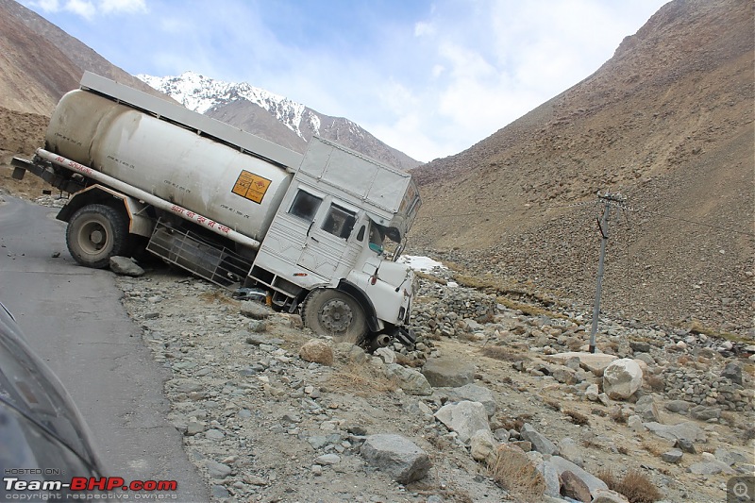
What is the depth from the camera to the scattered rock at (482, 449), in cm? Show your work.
Edge pixels: (482, 429), (482, 462)
Real size across the view: about 33.9 cm
Size in the image = 462 - 429 = 33 px
Focal length: about 540 px
Distance = focal length * real size / size in the image = 540 * 33.9 / 33 = 554.7 cm
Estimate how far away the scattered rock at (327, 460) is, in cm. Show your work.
Edge pixels: (314, 461), (340, 458)
Real size across the view: about 21.4 cm
Size in the image = sqrt((340 - 314)^2 + (461 - 458)^2) = 26 px
Distance = focal length * real size / size in the image = 540 * 21.4 / 26 = 444.5 cm
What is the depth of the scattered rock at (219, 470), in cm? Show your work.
Edge pixels: (204, 464), (231, 474)
Real size across the view: about 20.4 cm
Size in the image = sqrt((231 - 204)^2 + (474 - 464)^2) = 29 px
Distance = focal length * real size / size in the image = 540 * 20.4 / 29 = 379.9 cm
